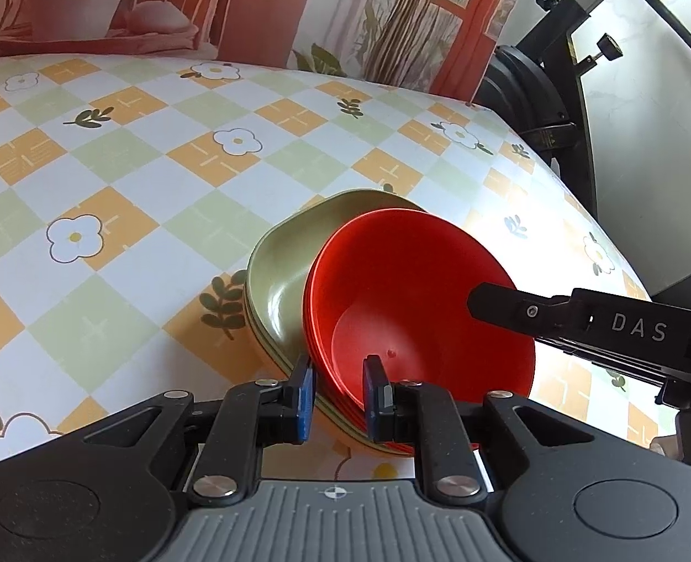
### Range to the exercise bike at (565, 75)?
approximately 67.2 centimetres

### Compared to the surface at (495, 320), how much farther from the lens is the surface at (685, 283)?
approximately 38.6 centimetres

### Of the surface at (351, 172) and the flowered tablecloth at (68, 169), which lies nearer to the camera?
the flowered tablecloth at (68, 169)

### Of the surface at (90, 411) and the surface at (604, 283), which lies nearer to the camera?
the surface at (90, 411)

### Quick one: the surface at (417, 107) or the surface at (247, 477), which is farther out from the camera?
the surface at (417, 107)

